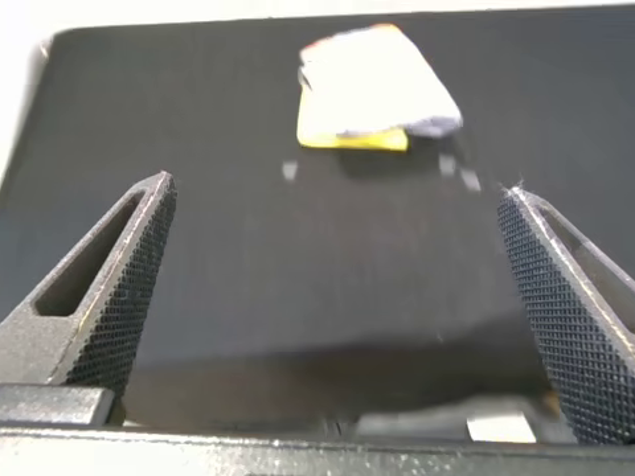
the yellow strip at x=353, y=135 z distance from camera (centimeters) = 56
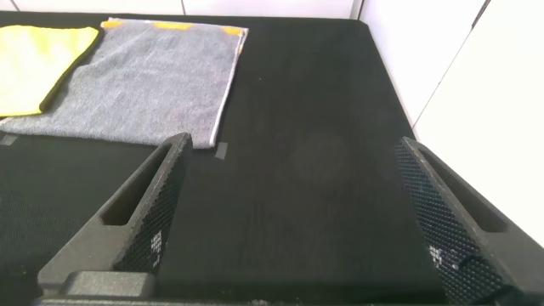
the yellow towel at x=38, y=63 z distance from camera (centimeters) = 51
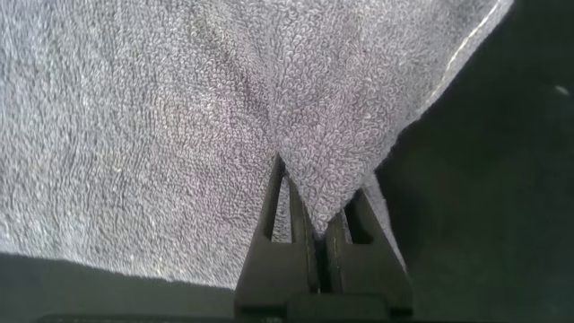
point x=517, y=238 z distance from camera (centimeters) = 13
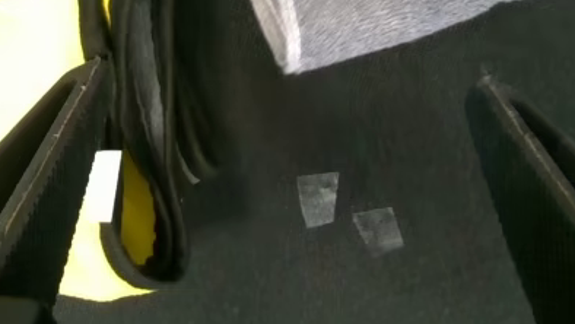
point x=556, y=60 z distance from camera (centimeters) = 23
